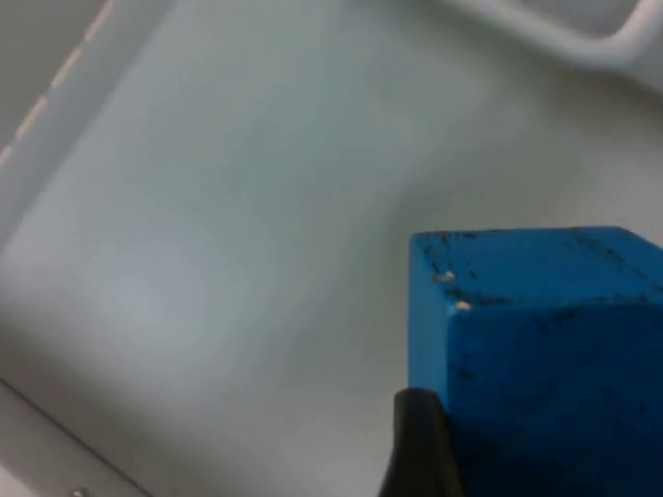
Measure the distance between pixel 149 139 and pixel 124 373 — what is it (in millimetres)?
89

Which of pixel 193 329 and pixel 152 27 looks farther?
pixel 152 27

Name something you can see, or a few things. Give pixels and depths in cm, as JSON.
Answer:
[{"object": "drawer floor", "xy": [207, 228], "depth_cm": 23.5}, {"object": "blue block", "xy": [539, 352], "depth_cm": 10.4}]

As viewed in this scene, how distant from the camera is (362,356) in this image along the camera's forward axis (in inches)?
8.66

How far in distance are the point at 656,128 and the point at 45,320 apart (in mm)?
226

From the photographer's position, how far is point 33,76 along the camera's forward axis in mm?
251

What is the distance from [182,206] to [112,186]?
2.9cm

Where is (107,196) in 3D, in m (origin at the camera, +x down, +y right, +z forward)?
(-0.027, -0.085, 0.242)

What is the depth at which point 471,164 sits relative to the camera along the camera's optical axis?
0.223 meters

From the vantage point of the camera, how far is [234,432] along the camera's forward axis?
0.721 feet

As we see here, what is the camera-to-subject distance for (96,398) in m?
0.227

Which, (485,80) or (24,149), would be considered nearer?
(485,80)

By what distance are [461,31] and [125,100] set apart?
13.0 centimetres

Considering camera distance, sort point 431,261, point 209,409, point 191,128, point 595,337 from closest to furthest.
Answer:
point 595,337 → point 431,261 → point 209,409 → point 191,128

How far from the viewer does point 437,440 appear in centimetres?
9.7

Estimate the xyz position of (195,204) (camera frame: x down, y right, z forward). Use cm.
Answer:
(-2.3, -5.1, 23.7)

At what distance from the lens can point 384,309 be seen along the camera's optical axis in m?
0.222

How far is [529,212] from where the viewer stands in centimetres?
21.8
